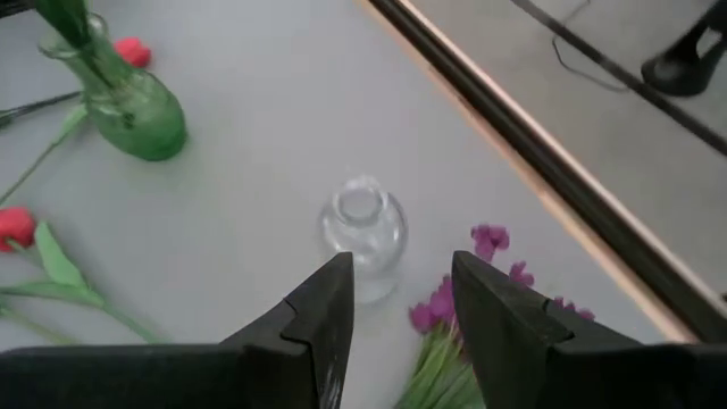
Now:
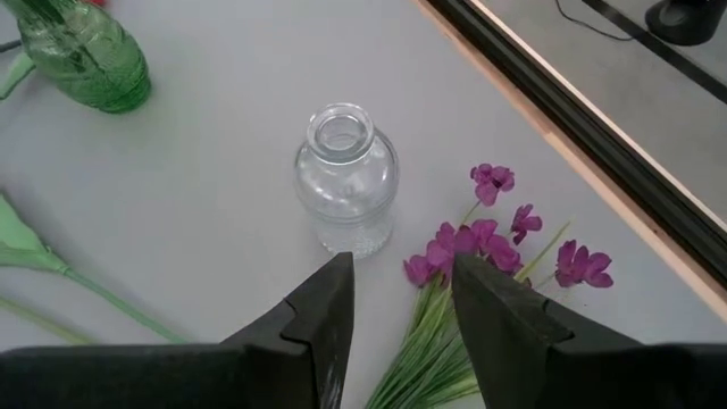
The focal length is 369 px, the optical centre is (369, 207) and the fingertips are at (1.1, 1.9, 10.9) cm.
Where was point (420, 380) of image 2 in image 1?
out of view
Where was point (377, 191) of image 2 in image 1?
[388, 249]
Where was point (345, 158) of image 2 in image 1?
[363, 223]
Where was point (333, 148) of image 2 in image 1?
[352, 214]
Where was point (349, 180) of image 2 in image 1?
[364, 241]
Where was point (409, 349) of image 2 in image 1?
[411, 392]
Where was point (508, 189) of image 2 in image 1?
[504, 247]
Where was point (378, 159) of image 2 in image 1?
[391, 223]
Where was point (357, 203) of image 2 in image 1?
[370, 260]
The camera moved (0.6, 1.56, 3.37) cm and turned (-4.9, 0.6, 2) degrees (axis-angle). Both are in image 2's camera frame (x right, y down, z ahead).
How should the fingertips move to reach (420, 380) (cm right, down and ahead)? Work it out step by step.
In image 1: out of view, so can't triangulate
Depth by eye ~ 24.7 cm
Right of the camera = (x - centre x) * depth / focal length = (420 - 369) * 24.7 / 369 = 3.4 cm
Down from the camera = (y - centre y) * depth / focal length = (380 - 207) * 24.7 / 369 = 11.6 cm
From the fingertips = (right, down, depth) - fingertips = (3.4, 11.6, 24.7) - (1.1, 1.9, 10.9) = (2.3, 9.7, 13.8) cm
Would closing now pinch that exact spot? no
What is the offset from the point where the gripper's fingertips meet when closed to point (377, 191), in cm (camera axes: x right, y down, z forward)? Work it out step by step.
In image 1: (388, 249)
Lens distortion: small
Without the rotation = (388, 249) rotated by (4.9, -0.6, -2) degrees = (385, 217)
Parallax in y = 217 - 191 = 26 px
Pixels from centre = 217 - 207 = 10 px
Depth = (focal length * move down - pixels from centre * move ahead) / parallax = (369 * 1.56 - 10 * 3.37) / 26 = (575.64 - 33.7) / 26 = 541.94 / 26 = 20.8 cm
Right of the camera = (x - centre x) * depth / focal length = (377 - 369) * 20.8 / 369 = 0.5 cm
Down from the camera = (y - centre y) * depth / focal length = (191 - 207) * 20.8 / 369 = -0.9 cm
From the fingertips = (right, down, depth) - fingertips = (0.5, -0.9, 20.8) - (1.1, 1.9, 10.9) = (-0.6, -2.8, 9.9) cm
Would closing now pinch that exact spot? no
